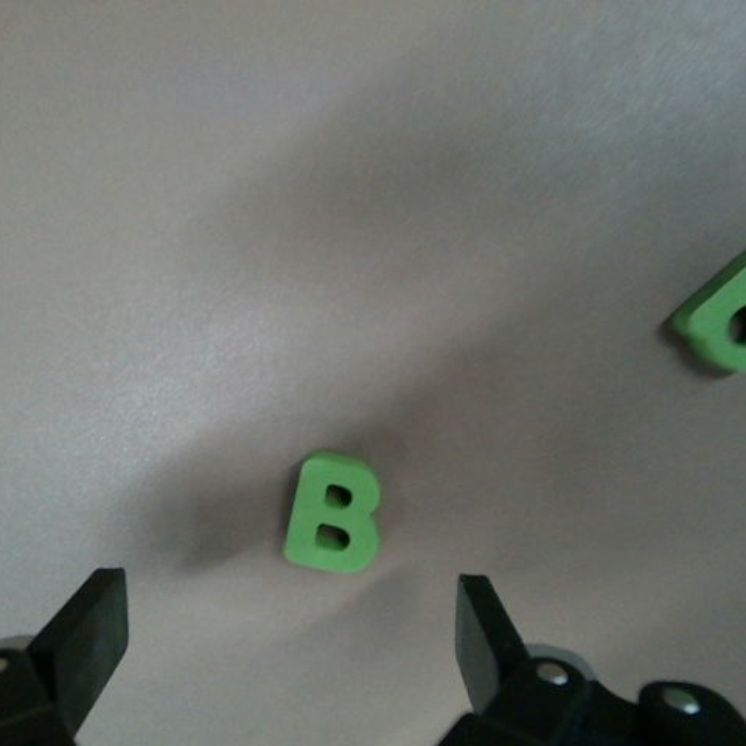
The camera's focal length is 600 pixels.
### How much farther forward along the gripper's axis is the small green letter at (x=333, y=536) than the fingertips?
8 millimeters ahead.

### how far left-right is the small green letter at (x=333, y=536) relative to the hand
Roughly 11 millimeters to the right.

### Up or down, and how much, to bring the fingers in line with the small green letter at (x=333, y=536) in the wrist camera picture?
Move 17 millimeters up.

